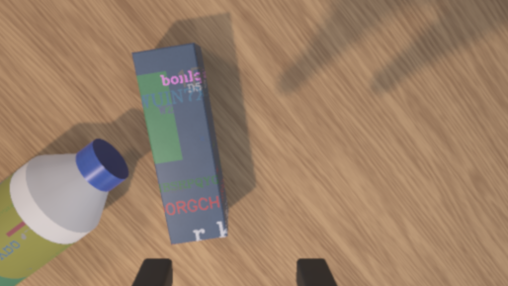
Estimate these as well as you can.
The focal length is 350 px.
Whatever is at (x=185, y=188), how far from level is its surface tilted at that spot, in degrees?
0°
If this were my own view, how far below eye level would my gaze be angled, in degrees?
77°
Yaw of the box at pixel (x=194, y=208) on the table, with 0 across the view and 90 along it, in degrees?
82°
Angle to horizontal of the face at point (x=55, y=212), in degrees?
34°
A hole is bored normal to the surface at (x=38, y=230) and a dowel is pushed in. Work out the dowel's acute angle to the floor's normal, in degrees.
15°
